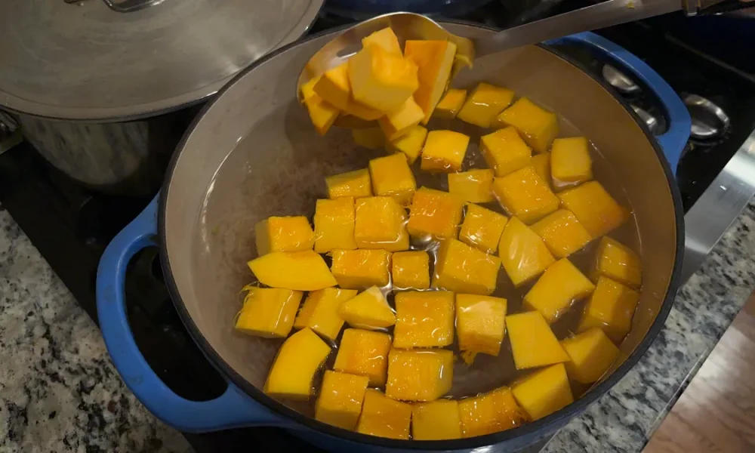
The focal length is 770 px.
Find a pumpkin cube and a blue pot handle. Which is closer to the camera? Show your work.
Pumpkin cube: pixel (293, 270), depth: about 49.0 cm
Blue pot handle: pixel (137, 365), depth: about 40.6 cm
Depths: 40.6 < 49.0
Answer: blue pot handle
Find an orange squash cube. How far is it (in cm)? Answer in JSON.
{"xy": [430, 70], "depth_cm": 48.9}
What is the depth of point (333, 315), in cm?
47.8
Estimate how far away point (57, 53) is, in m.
0.475
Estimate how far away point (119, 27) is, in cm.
48.2
